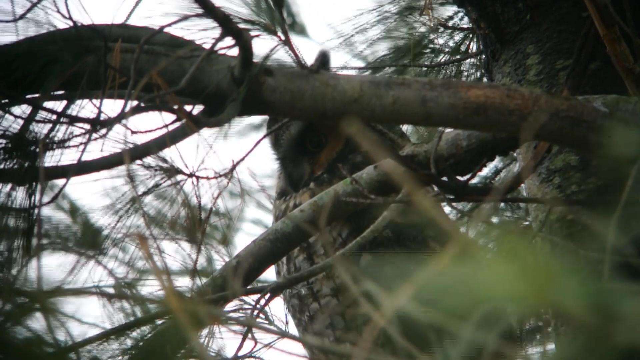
**Question:** Verify: width of the owl at (300, 185) > 7 cm?
**Answer:** Yes

**Question:** Guess how far the owl at (300, 185) is from the lens. In cm, please. Use a full sentence.
**Answer:** In this image, the depth of the owl at (300, 185) is roughly 94.7 cm.

